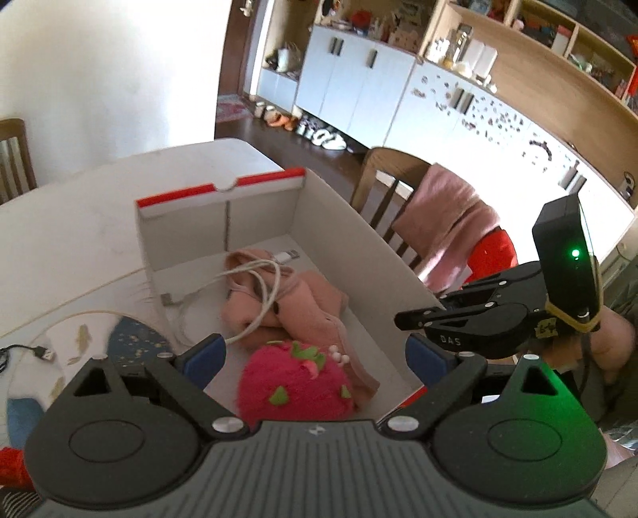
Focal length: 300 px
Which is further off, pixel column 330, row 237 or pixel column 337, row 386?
pixel column 330, row 237
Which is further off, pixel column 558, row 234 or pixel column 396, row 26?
pixel column 396, row 26
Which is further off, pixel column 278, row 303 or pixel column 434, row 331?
pixel column 278, row 303
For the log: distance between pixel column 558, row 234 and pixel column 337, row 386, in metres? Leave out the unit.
0.172
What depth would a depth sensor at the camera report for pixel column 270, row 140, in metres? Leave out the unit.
2.235
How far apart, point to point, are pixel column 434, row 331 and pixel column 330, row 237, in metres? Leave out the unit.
0.177
